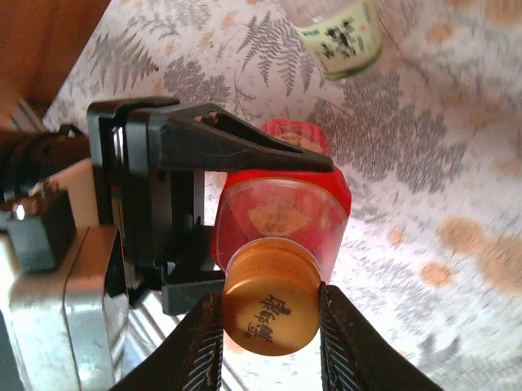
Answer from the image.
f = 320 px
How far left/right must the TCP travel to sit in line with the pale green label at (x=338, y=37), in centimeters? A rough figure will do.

Close to 5cm right.

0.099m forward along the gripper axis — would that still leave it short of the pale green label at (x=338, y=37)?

yes

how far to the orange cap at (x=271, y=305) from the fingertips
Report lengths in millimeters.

Around 11mm to the orange cap at (x=271, y=305).

